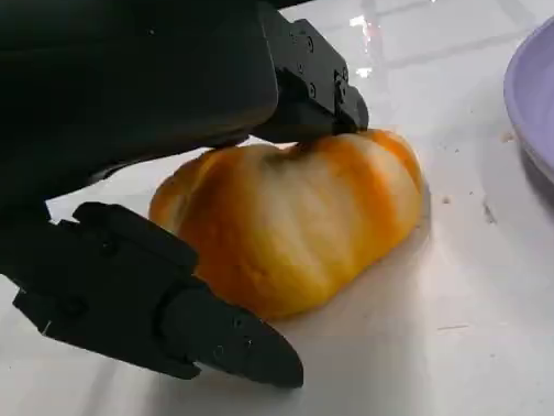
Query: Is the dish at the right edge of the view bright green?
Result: No, the dish at the right edge is light purple rather than green.
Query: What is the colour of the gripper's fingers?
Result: The gripper's fingers are black.
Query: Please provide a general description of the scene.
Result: A black robotic gripper is positioned around a golden-brown piece of bread resting on a white surface. Part of a round, light purple dish is visible at the right edge, and a few small crumbs are scattered on the surface.
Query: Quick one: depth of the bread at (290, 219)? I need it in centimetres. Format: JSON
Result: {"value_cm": 13.3}
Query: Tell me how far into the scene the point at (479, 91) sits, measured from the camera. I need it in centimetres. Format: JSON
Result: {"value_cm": 21.7}
